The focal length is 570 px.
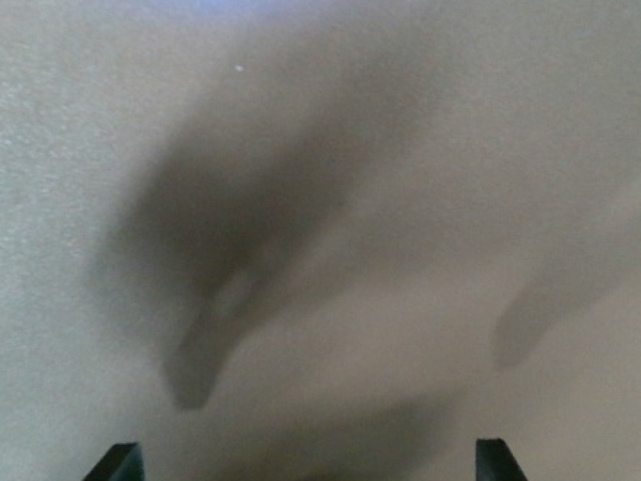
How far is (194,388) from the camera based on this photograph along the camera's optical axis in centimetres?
16.3

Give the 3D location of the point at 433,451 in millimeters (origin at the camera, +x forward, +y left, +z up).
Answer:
(186, -38, -70)

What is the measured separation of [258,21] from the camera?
117 mm

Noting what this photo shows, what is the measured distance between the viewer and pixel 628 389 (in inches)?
7.15

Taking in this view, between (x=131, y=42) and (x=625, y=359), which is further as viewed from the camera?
(x=625, y=359)

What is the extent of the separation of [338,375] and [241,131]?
0.255 feet

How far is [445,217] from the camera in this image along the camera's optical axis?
144 millimetres

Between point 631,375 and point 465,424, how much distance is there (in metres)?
0.057

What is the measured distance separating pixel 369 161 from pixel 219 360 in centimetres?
7.0

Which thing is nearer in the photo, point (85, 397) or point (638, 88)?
point (638, 88)

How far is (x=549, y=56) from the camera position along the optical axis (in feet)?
0.413

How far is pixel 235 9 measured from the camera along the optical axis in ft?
0.378

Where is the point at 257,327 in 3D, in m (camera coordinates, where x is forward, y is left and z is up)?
(0.154, 0.017, -0.024)

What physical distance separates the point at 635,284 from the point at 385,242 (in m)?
0.079

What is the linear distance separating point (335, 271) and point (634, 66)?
0.088 m

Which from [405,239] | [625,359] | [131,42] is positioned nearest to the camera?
[131,42]

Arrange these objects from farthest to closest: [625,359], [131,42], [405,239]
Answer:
[625,359] > [405,239] > [131,42]

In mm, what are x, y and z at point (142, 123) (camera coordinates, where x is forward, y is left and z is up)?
(125, 39, 26)

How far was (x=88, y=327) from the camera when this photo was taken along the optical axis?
14.9 cm

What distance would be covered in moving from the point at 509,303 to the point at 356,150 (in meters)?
0.066

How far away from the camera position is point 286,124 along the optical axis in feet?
0.420

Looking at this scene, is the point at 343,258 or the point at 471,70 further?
the point at 343,258

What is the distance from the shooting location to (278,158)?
0.432 feet
